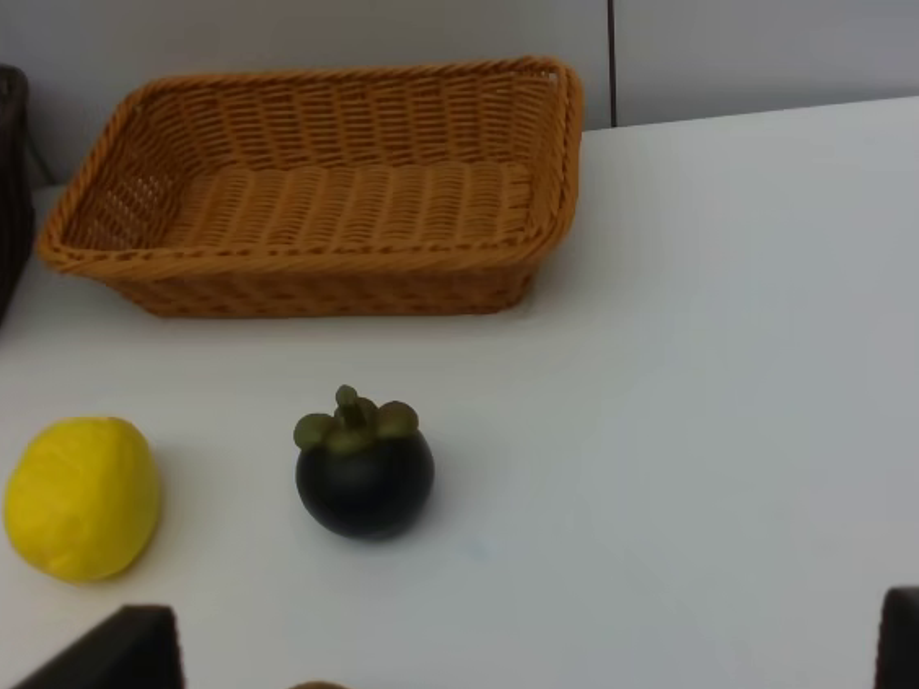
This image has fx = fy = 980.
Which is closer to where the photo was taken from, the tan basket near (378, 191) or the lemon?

The lemon

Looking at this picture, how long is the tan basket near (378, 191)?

292 millimeters

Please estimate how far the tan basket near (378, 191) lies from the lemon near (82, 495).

306 millimeters

